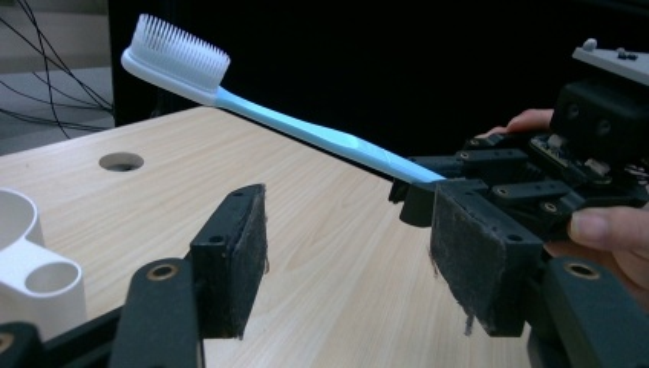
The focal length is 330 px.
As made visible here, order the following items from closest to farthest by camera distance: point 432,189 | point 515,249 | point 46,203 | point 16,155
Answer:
1. point 515,249
2. point 432,189
3. point 46,203
4. point 16,155

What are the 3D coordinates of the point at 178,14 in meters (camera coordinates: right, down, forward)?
(-0.502, -0.582, 1.133)

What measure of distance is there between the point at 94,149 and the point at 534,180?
47.4 cm

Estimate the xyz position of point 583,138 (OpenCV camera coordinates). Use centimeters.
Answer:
(13.9, -2.4, 17.7)

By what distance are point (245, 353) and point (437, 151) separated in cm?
95.6

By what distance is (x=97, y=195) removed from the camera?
347 millimetres

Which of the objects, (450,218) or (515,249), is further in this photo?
(450,218)

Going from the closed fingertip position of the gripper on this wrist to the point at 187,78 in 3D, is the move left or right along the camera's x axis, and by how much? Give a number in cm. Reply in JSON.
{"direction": "left", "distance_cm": 5.0}

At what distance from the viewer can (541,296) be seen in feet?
0.211

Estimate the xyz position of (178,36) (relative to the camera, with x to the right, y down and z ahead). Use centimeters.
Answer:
(-4.1, -4.1, 9.2)

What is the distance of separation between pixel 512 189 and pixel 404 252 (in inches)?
9.57

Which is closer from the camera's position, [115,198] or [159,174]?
[115,198]

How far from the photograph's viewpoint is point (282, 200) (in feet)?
1.381

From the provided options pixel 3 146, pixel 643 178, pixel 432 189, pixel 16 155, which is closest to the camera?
pixel 432 189

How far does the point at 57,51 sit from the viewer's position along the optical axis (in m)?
1.271

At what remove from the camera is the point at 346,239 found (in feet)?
1.267

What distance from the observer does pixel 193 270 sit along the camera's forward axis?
2.69 inches

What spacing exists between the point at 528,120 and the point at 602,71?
4.2 centimetres

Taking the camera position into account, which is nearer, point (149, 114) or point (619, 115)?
point (619, 115)

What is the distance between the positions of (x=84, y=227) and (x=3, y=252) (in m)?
0.165

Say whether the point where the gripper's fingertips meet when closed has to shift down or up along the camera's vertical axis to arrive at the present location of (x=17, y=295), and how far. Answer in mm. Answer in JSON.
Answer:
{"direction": "down", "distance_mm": 41}

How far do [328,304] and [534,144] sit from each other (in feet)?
0.681

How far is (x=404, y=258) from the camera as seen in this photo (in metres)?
0.385

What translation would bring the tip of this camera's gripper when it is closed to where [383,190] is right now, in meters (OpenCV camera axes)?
(0.079, 0.003, 0.389)

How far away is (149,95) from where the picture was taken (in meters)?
1.332

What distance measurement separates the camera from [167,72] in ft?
0.311

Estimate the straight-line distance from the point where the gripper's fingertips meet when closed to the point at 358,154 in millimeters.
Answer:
29
